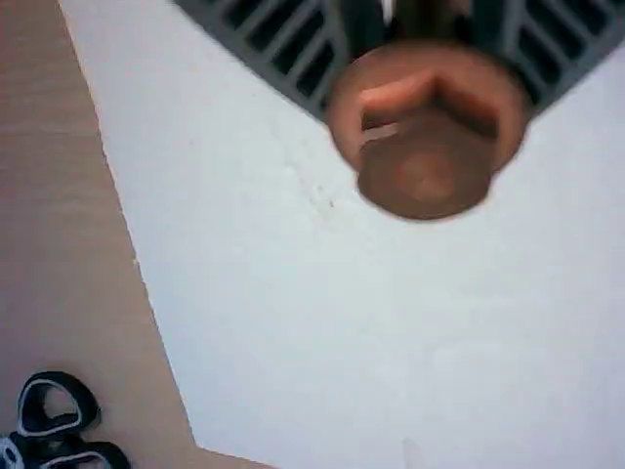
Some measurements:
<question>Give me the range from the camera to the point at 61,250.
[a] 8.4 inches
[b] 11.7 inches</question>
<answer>a</answer>
